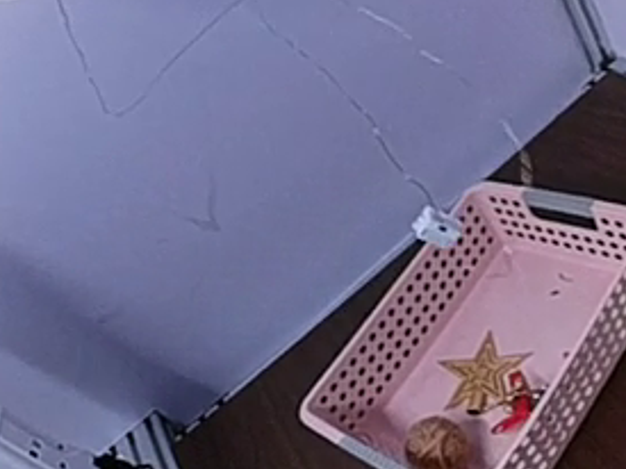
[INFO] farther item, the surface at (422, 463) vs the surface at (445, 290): the surface at (445, 290)
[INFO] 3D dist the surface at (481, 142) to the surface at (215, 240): 0.350 metres
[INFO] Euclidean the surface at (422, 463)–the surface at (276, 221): 0.355 metres
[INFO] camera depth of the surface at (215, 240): 0.861 metres
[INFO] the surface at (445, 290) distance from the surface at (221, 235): 0.260 metres
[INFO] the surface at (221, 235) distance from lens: 0.861 metres
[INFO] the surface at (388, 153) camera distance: 0.900 metres
